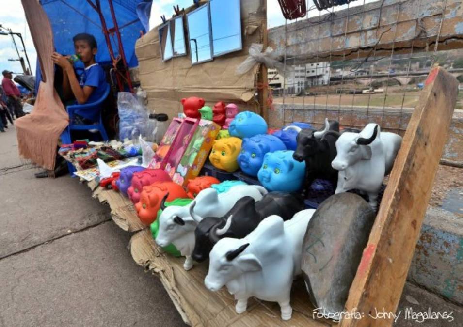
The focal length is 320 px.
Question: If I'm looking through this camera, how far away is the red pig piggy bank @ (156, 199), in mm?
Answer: 1051

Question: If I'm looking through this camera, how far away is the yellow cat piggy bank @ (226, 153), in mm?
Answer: 1194

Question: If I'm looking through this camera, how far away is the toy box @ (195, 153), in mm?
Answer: 1316

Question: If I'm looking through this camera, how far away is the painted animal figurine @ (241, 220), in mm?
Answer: 790

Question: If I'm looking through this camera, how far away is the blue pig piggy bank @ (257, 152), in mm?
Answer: 1079

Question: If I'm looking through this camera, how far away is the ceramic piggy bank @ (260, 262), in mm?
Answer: 709

